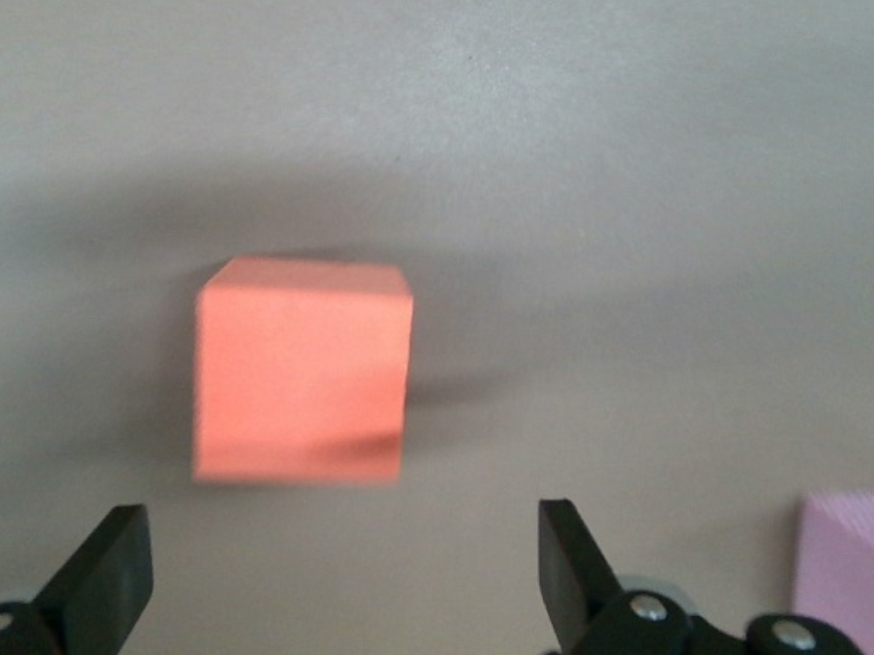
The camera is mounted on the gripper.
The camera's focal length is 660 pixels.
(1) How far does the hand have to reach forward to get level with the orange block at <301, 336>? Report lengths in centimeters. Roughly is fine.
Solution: 4cm
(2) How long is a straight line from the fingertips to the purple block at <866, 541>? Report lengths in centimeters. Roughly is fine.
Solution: 22cm
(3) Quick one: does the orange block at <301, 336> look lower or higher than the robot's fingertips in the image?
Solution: higher
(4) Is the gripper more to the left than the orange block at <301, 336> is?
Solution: no
